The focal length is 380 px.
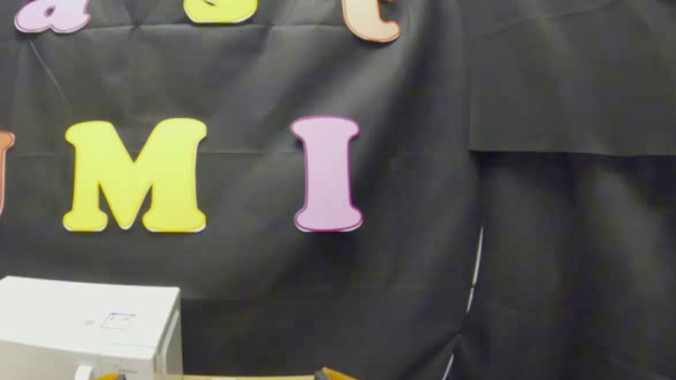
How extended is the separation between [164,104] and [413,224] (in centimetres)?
69.9

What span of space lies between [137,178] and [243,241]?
1.014 ft

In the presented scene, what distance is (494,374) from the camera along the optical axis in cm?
78.1

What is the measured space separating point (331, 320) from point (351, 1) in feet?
3.148

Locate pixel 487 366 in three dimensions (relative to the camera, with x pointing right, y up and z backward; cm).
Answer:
(44.0, -48.0, -81.8)

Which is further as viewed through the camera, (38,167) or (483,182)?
(483,182)

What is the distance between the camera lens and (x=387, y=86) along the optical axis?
2.994 feet

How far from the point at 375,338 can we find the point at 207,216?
22.89 inches

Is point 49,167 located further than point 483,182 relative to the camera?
No

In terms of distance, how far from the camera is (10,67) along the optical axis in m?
0.629

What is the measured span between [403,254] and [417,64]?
0.559m

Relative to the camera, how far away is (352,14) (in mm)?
905

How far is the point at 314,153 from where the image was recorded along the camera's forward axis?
0.875 meters

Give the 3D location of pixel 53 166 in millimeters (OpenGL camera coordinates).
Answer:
(-670, 89, -695)

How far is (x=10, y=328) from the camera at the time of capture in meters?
0.349

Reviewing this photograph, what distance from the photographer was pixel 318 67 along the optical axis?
2.902ft

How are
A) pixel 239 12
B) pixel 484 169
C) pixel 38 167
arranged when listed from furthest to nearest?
pixel 484 169 > pixel 239 12 > pixel 38 167

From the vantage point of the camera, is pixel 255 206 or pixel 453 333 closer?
pixel 255 206

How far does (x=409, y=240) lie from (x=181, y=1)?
0.907 m

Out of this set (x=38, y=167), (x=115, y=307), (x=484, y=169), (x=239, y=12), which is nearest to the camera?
(x=115, y=307)

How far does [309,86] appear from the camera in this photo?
0.881m

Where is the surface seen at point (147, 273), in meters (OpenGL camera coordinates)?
(-0.450, -0.227, -0.773)

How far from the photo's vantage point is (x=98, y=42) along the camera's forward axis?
72.5 cm
